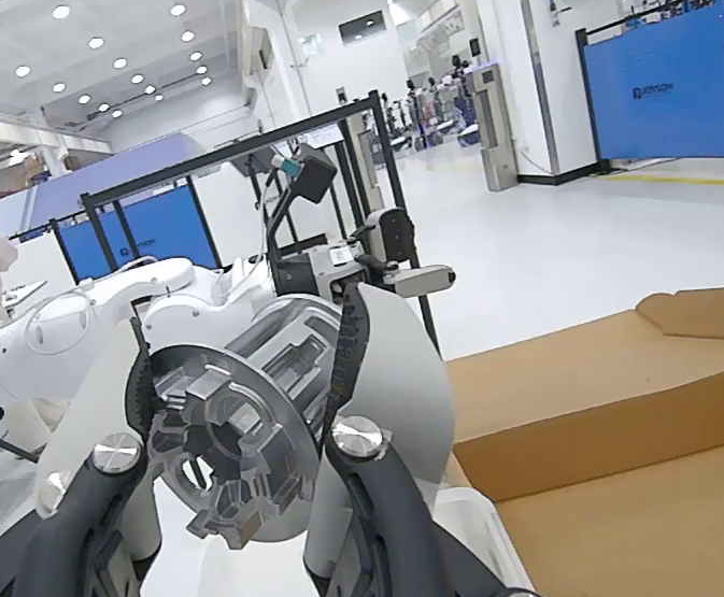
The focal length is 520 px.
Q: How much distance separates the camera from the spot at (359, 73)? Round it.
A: Roughly 5.8 metres.
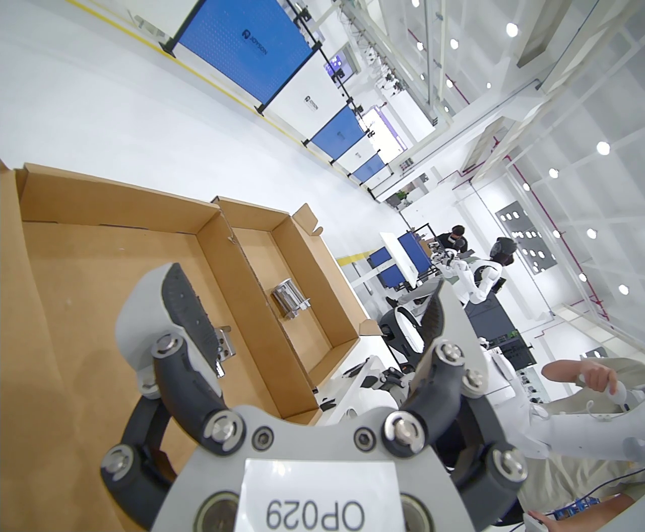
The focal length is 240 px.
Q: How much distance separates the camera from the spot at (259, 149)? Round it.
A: Roughly 2.6 metres.
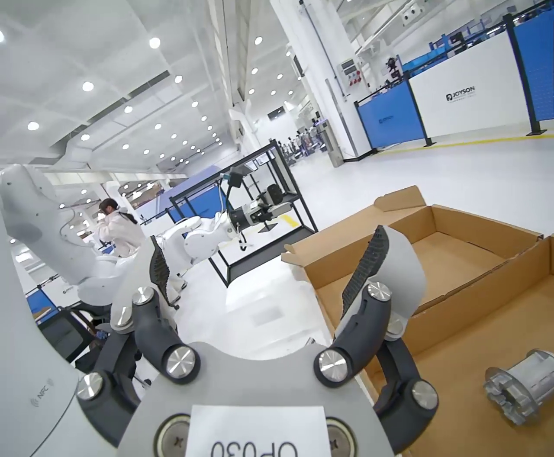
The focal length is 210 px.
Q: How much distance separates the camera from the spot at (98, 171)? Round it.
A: Roughly 5.5 metres.
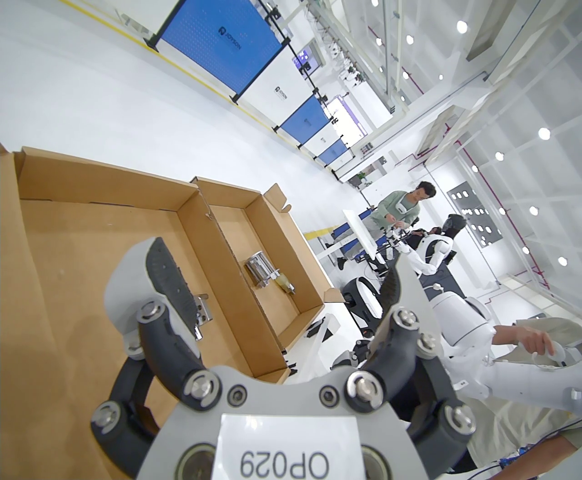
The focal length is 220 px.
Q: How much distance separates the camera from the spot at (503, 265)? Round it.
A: Roughly 5.8 metres.
